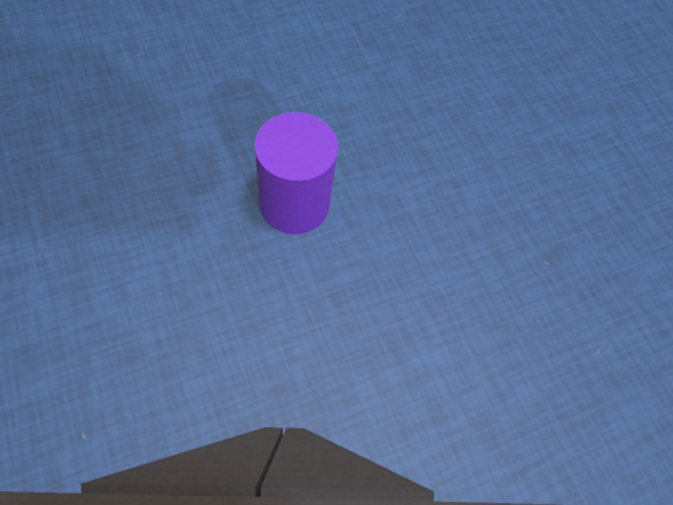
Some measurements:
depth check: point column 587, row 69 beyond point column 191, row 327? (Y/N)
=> Y
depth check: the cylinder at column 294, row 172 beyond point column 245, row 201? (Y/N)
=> N
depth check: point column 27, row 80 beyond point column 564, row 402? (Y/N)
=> Y
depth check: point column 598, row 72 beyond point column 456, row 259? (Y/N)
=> Y
